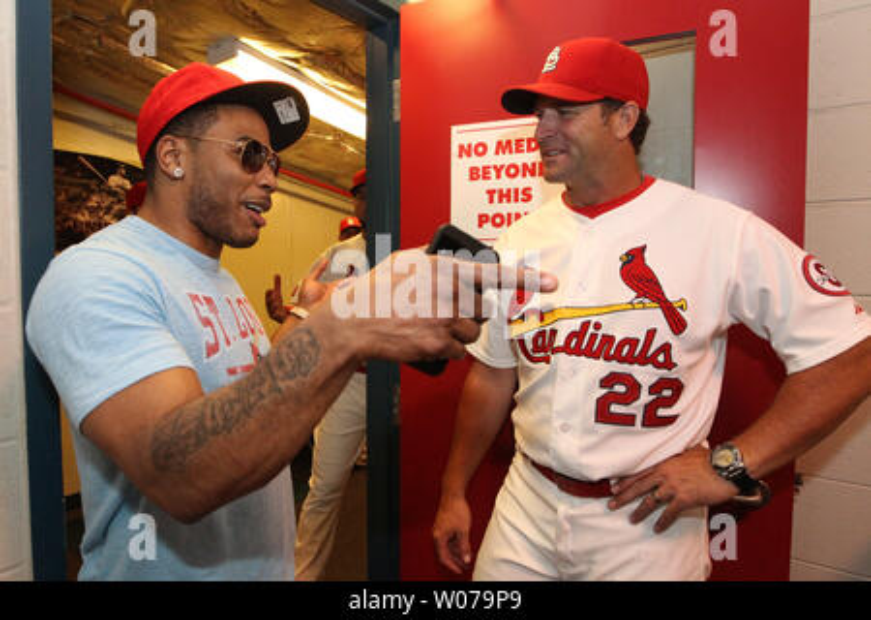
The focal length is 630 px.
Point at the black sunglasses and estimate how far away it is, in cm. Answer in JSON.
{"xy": [250, 154], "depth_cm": 97.0}
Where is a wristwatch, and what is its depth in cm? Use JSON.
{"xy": [738, 475], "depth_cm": 89.8}
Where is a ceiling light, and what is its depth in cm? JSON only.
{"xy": [289, 74], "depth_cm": 225.6}
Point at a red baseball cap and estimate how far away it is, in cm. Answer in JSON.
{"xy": [221, 90], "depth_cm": 92.4}
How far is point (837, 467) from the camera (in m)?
1.202
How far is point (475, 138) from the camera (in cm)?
135.2
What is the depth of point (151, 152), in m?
0.940
